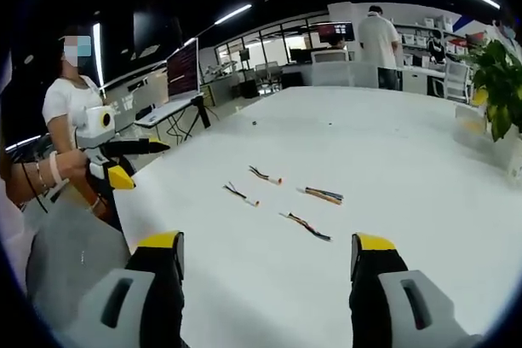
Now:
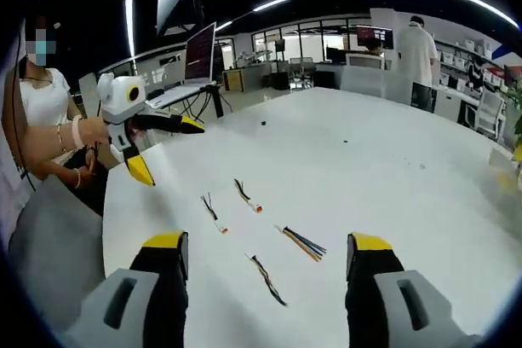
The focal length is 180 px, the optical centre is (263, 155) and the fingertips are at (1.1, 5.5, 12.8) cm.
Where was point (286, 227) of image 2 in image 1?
[307, 187]
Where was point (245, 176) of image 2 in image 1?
[256, 162]
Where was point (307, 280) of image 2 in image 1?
[338, 218]
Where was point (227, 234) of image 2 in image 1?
[260, 205]
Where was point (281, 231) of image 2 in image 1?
[304, 192]
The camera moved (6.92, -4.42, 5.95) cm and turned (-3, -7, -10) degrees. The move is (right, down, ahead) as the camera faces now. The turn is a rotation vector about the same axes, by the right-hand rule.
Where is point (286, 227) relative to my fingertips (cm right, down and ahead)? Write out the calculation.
Match in image 1: (307, 187)
Lens distortion: small
Without the rotation = (307, 187) rotated by (3, 7, 10) degrees = (325, 188)
Parallax in x = 325 - 286 = 39 px
Pixels from centre = 325 - 263 = 62 px
Depth = (focal length · move right - pixels from centre · move ahead) / parallax = (180 · 6.92 - 62 · 5.95) / 39 = (1245.6 - 368.9) / 39 = 876.7 / 39 = 22.5 cm
Right of the camera ≈ 3.2 cm
Down from the camera ≈ 9.7 cm
Offset = (right, down, depth) - fingertips = (3.2, 9.7, 22.5) - (1.1, 5.5, 12.8) = (2.1, 4.2, 9.7) cm
Between the fingers? no
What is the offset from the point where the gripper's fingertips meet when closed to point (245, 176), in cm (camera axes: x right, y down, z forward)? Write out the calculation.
Match in image 1: (256, 162)
Lens distortion: small
Without the rotation = (256, 162) rotated by (3, 7, 10) degrees = (278, 153)
Parallax in x = 278 - 245 = 33 px
Pixels from centre = 278 - 263 = 15 px
Depth = (focal length · move right - pixels from centre · move ahead) / parallax = (180 · 6.92 - 15 · 5.95) / 33 = (1245.6 - 89.25) / 33 = 1156.35 / 33 = 35.0 cm
Right of the camera = (x - centre x) · depth / focal length = (245 - 263) · 35.0 / 180 = -3.5 cm
Down from the camera = (y - centre y) · depth / focal length = (176 - 155) · 35.0 / 180 = 4.1 cm
Offset = (right, down, depth) - fingertips = (-3.5, 4.1, 35.0) - (1.1, 5.5, 12.8) = (-4.6, -1.4, 22.2) cm
Between the fingers? no
